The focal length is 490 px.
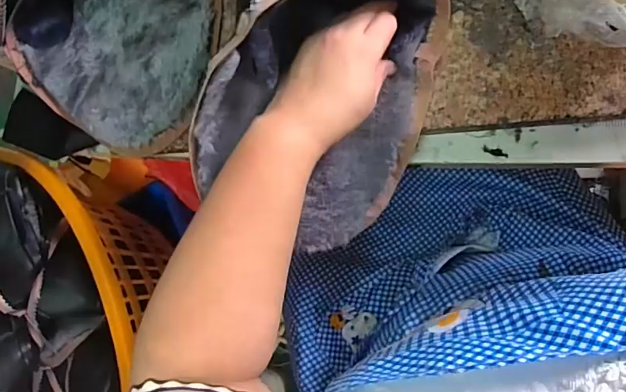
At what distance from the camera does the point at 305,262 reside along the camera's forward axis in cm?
61.4

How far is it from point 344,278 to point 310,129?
28.9 centimetres

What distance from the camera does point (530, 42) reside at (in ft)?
1.222

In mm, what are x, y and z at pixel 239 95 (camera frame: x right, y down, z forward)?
(-56, -71, 350)

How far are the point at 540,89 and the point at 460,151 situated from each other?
91 millimetres

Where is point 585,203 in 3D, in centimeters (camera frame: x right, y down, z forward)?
(30.4, 1.5, 48.7)

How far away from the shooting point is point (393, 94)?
1.278 ft

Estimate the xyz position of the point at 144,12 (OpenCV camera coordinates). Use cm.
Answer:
(-18.4, -17.4, 45.4)

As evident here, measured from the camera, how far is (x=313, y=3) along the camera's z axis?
385mm

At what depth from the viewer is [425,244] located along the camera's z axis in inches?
21.89

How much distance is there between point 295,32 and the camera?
38.5cm

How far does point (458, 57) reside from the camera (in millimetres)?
391

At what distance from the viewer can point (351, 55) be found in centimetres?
32.7

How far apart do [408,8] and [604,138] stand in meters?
0.214

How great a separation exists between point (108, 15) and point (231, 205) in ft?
0.950

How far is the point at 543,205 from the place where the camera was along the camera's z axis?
49.7 centimetres
